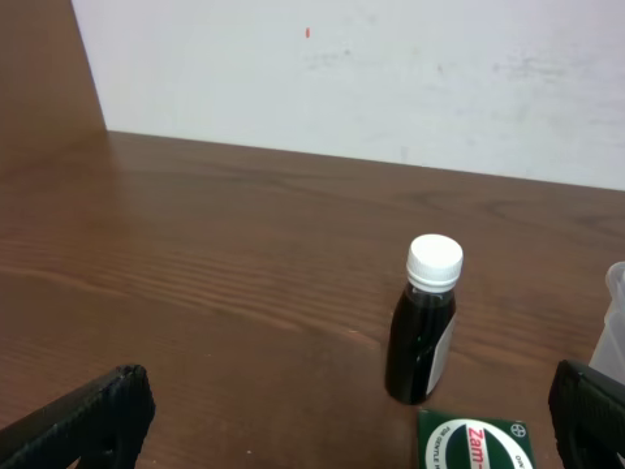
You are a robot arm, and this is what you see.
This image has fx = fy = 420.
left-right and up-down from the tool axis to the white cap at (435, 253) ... right 5.1 cm; down 3.7 cm
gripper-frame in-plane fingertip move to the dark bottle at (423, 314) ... right 4.7 cm; down 7.4 cm
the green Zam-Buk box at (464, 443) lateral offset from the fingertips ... right 6.6 cm
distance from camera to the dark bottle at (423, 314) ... 24.0 cm
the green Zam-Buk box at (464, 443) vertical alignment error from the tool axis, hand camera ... down 12.8 cm
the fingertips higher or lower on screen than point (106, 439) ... higher
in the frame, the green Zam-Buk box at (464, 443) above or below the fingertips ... below
